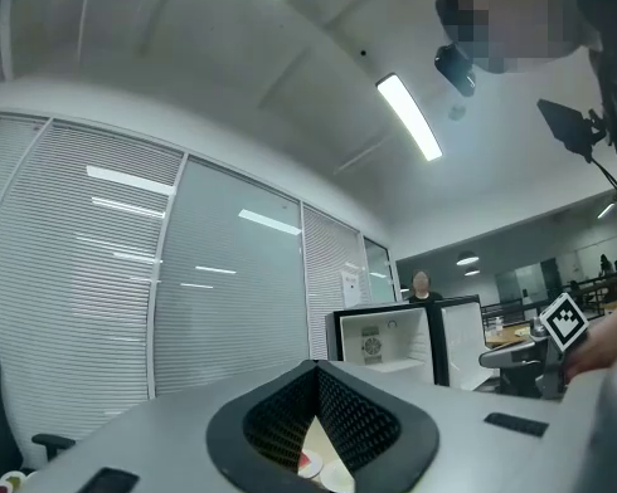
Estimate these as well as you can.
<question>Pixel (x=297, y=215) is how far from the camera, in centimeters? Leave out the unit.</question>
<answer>186</answer>
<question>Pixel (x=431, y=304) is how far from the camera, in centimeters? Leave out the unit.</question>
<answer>68</answer>
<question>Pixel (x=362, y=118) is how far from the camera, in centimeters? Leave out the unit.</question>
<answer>226</answer>
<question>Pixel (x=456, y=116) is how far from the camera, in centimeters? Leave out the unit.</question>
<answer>140</answer>
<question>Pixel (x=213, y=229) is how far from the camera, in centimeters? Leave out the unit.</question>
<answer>123</answer>
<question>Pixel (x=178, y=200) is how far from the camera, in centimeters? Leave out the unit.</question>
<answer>112</answer>
